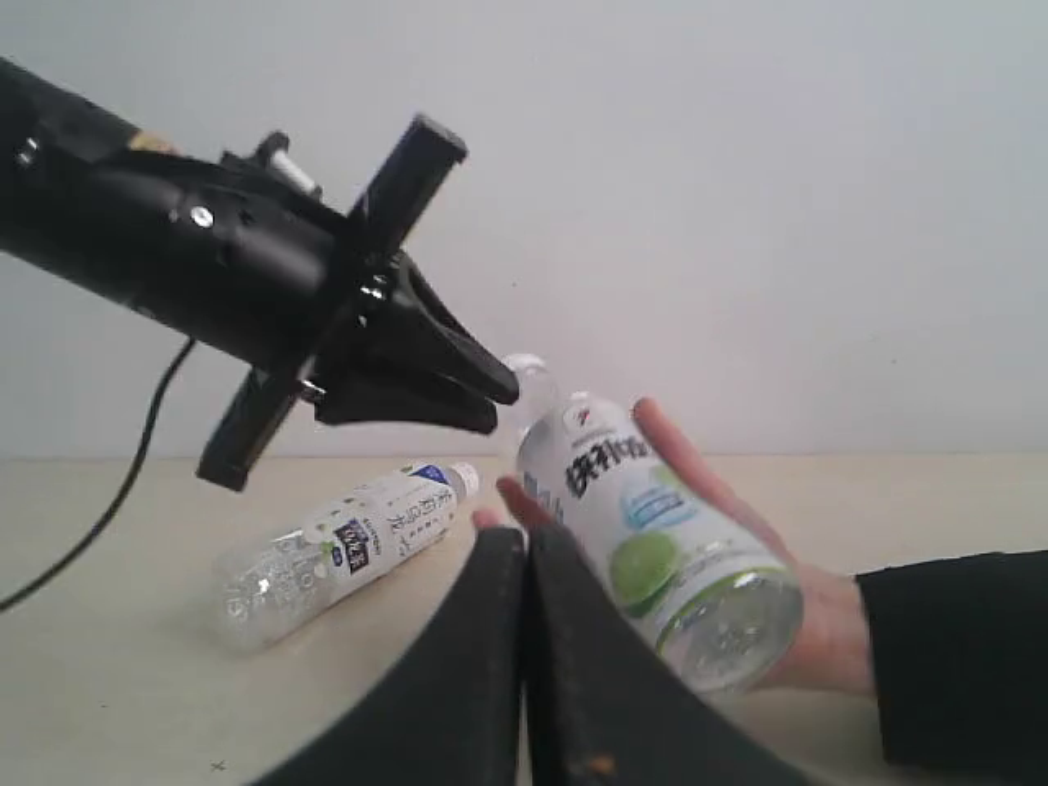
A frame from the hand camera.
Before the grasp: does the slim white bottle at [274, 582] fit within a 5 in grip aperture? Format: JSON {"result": true}
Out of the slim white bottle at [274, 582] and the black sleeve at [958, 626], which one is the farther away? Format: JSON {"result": "slim white bottle"}
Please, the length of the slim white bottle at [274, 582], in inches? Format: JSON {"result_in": 8.4}
